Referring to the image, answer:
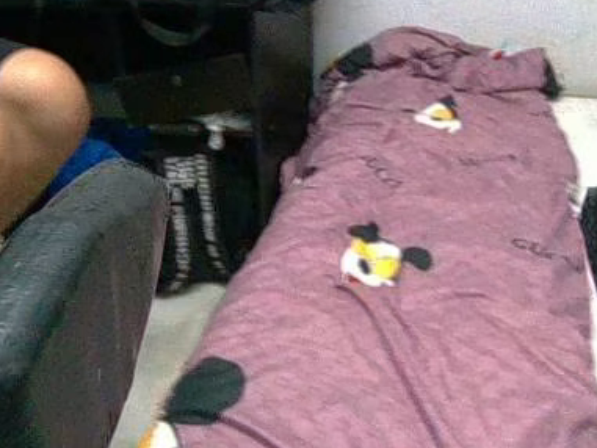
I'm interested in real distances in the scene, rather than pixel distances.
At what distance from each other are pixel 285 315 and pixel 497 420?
9.80 inches

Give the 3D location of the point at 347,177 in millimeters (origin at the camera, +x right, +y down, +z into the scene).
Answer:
(75, -72, 973)

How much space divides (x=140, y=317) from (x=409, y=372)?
0.564 metres

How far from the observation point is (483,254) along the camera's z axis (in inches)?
31.06

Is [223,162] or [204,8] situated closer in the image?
[204,8]

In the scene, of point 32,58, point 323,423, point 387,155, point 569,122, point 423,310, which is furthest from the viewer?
point 569,122

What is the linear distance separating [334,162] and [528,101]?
1.473ft

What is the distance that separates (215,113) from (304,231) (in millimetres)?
446

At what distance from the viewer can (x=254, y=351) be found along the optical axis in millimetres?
668

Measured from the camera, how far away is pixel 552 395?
58.1 cm

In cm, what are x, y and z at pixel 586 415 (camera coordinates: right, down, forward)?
(25.0, 16.6, 55.7)

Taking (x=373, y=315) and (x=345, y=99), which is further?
(x=345, y=99)

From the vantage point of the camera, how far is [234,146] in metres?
1.264

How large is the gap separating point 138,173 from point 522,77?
4.164 ft

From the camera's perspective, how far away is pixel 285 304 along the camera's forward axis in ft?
2.400

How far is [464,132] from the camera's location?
3.571 feet

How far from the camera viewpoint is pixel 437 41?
133.1cm

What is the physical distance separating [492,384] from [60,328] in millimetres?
594

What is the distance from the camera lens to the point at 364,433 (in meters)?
0.568

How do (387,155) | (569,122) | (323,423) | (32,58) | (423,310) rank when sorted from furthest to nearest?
1. (569,122)
2. (387,155)
3. (32,58)
4. (423,310)
5. (323,423)

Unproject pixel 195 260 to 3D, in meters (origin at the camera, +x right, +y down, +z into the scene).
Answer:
(-0.217, 0.076, 1.368)

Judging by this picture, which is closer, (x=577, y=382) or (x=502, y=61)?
(x=577, y=382)

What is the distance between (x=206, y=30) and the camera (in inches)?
42.43
